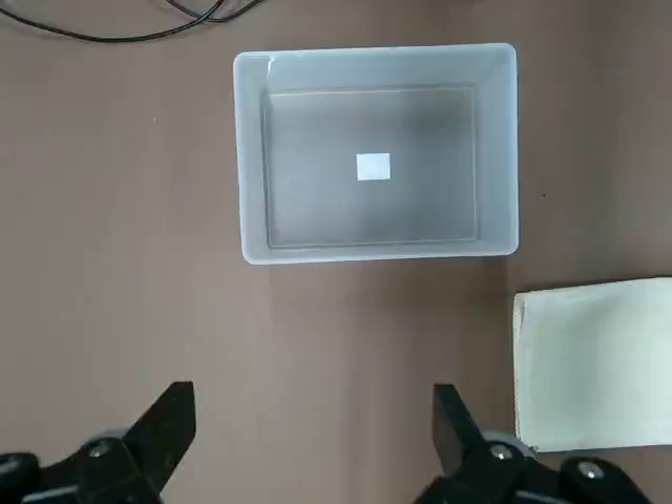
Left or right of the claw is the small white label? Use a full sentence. Horizontally, the small white label is offset from the gripper to the right.
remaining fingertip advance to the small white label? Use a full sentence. Moving straight along its axis, the tool tip reaches the level of the small white label after 42.8 cm.
